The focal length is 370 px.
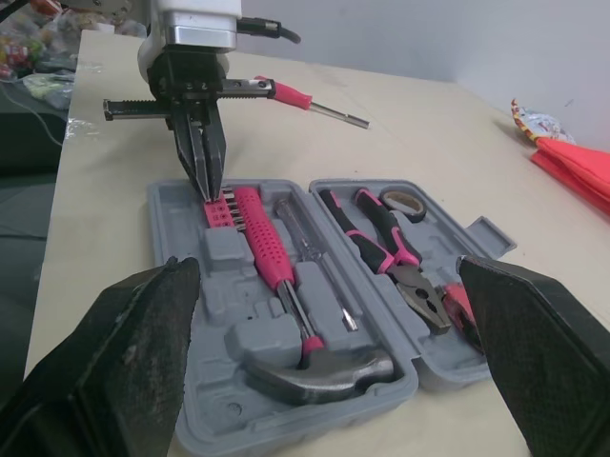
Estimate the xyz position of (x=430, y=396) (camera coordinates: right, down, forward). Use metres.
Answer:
(0.068, 0.092, 0.204)

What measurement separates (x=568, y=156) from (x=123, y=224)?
1.932ft

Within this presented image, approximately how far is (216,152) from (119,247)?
91mm

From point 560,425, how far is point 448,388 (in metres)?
0.154

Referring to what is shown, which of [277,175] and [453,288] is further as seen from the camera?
[277,175]

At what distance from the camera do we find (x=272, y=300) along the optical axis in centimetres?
22.3

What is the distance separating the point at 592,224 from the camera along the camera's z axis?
44.1 cm

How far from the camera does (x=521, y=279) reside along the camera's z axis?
0.238 feet

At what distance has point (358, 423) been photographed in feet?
0.593

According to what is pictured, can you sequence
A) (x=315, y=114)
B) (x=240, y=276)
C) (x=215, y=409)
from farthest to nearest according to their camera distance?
(x=315, y=114), (x=240, y=276), (x=215, y=409)

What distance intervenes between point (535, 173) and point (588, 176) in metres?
0.064

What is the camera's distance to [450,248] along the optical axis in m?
0.310

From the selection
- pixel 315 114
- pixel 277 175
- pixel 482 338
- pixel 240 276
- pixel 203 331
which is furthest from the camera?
pixel 315 114

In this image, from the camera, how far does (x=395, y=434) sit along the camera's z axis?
183 millimetres

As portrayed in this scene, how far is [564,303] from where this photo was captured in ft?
0.213

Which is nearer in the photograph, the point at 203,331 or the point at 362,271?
the point at 203,331

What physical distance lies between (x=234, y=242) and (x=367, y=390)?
0.121 m

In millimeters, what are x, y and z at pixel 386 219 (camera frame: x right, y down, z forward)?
(66, -9, 307)

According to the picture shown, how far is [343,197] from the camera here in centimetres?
33.6

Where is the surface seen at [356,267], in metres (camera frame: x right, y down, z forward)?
(0.034, 0.025, 0.253)

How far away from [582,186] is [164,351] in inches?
24.04

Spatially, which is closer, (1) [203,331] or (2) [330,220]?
(1) [203,331]

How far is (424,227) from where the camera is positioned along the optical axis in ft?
1.086
